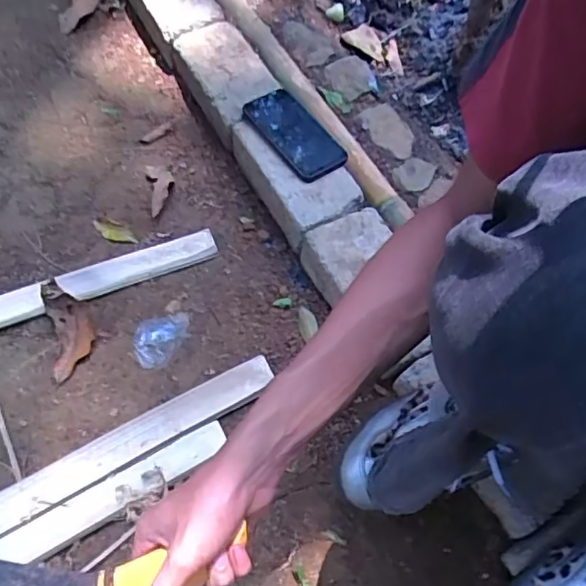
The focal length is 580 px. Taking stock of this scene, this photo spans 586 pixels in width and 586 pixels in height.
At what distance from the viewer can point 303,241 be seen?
0.760 metres

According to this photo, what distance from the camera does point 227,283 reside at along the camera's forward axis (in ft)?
2.594

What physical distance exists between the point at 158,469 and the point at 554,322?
544 millimetres

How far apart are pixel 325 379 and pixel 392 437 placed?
194 mm

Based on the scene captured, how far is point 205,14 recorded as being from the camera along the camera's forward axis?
0.932m

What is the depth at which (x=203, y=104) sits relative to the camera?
2.991ft

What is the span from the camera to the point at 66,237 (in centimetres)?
81.2

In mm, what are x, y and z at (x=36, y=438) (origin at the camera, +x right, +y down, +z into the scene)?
(-298, 170, 677)

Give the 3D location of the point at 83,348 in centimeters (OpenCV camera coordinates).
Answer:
(-26.6, 7.1, 73.5)

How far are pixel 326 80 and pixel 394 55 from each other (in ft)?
0.866

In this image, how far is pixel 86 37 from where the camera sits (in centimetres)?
100.8

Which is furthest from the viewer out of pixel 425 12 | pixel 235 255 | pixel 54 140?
pixel 425 12

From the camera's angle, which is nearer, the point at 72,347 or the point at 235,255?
the point at 72,347

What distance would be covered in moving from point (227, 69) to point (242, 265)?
1.014 feet

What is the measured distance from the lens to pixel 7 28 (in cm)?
100.0

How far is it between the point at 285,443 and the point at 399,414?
0.217 meters

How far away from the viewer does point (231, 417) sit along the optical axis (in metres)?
0.694

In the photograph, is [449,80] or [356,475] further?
[449,80]

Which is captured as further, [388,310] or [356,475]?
[356,475]

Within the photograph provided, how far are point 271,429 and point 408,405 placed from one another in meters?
0.235

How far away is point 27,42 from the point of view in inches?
38.82

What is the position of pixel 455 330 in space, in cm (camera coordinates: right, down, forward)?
(6.4, 1.5, 22.7)

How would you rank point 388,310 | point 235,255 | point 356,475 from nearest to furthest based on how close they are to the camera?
point 388,310 → point 356,475 → point 235,255
